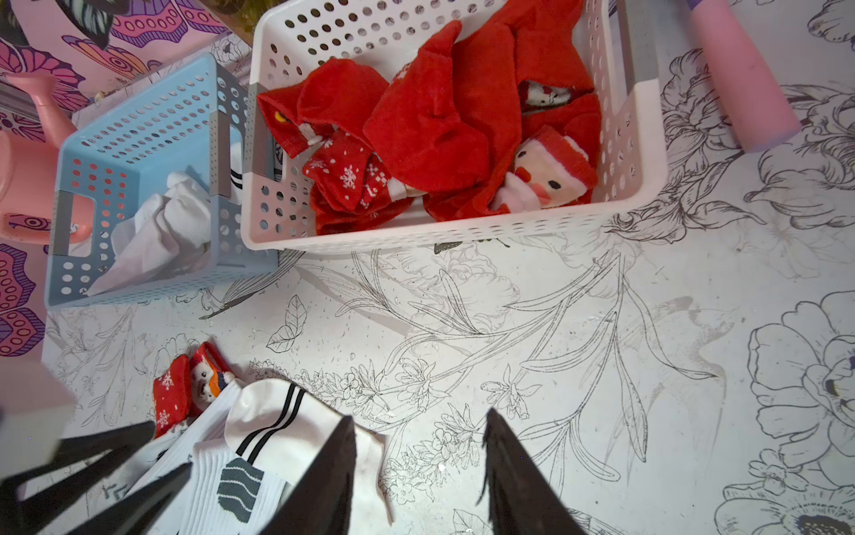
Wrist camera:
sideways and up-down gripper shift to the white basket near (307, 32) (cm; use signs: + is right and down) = -11.0, -14.3
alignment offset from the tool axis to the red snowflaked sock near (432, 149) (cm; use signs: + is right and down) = +0.7, -6.1
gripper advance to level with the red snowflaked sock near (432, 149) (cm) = 14.9
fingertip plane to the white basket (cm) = 28.6
